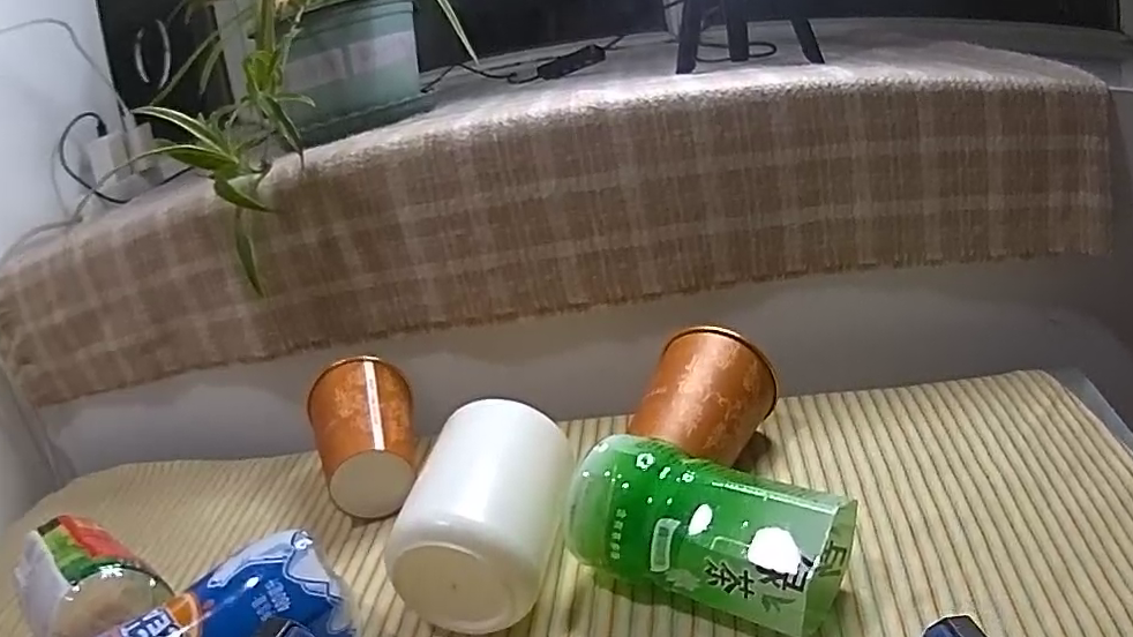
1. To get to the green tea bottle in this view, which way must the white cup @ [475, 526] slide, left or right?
right
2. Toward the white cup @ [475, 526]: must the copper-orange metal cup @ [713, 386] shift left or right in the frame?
left
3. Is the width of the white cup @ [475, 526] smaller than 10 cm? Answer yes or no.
yes
